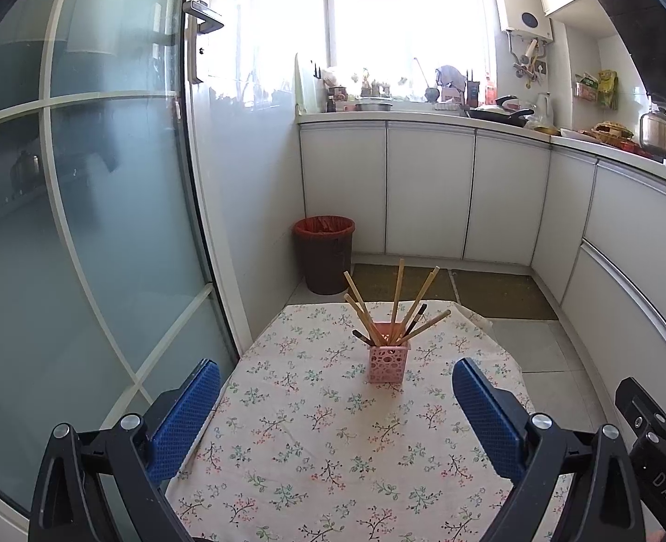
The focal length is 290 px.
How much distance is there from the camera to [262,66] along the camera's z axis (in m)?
0.805

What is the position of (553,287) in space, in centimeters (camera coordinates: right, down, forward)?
(100.5, 6.2, 101.9)

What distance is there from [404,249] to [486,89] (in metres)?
1.217

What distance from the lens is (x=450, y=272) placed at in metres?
1.414

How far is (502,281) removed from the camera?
1306mm

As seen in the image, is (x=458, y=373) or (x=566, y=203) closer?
(x=458, y=373)

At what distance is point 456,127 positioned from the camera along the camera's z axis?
1.066 m

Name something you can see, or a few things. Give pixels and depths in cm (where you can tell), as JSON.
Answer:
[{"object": "chopsticks", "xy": [399, 284]}, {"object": "bench", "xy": [292, 467], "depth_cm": 37.6}, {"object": "pink holder", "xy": [388, 363], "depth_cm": 50.3}]

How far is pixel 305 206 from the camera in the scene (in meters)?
1.408

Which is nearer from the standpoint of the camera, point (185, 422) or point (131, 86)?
point (185, 422)

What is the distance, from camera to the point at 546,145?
3.190ft

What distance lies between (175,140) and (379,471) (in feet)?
2.050

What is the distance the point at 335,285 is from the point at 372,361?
792 mm

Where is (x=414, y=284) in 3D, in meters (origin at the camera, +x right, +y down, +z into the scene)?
(0.390, 0.060, 1.330)

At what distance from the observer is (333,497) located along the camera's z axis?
0.327m

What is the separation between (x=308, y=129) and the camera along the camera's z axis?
3.990 ft

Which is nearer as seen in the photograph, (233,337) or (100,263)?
(100,263)

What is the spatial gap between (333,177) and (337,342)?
900mm
